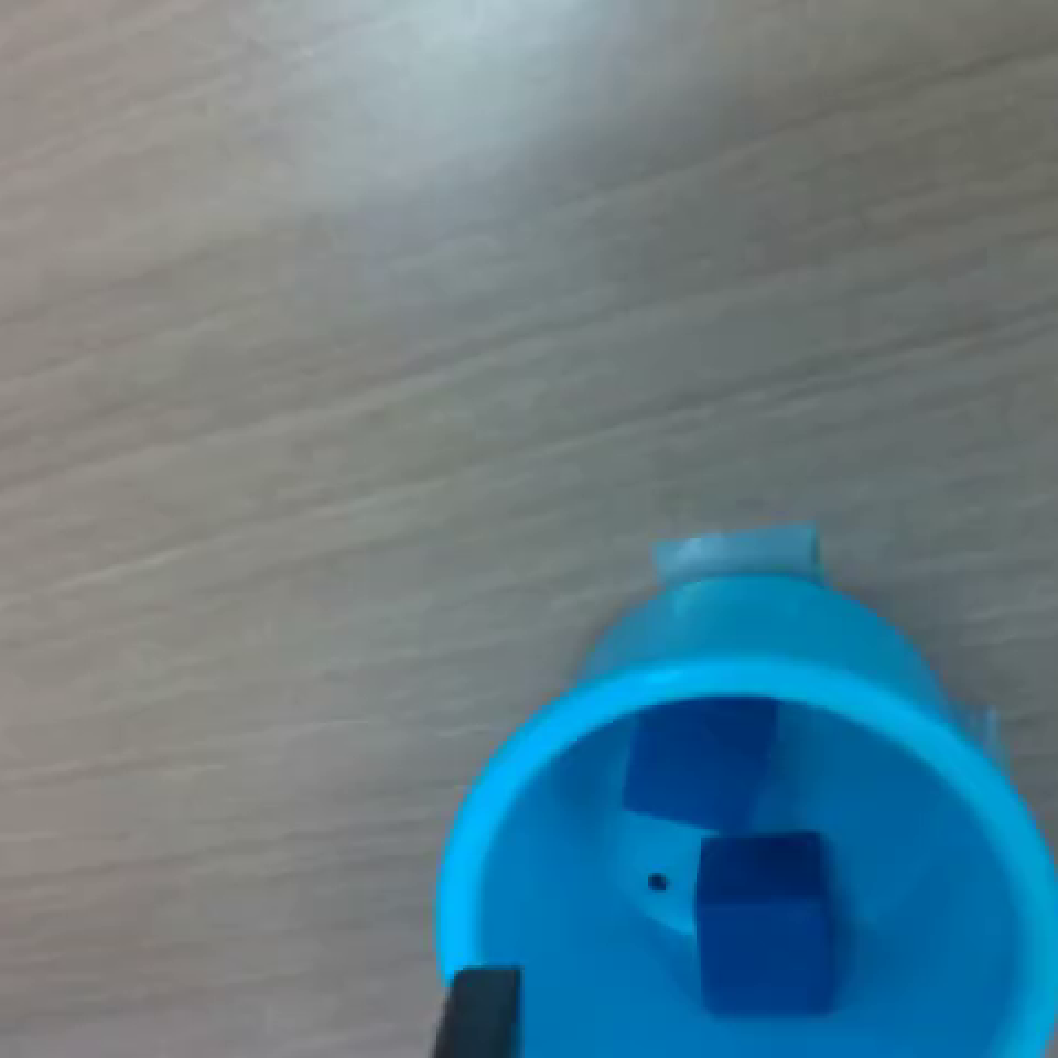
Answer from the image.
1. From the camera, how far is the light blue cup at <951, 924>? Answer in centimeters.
Looks like 25.7 cm.
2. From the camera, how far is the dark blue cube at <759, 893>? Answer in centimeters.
Looks like 26.2 cm.
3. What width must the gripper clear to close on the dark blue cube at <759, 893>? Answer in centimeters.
That'd be about 2.5 cm.
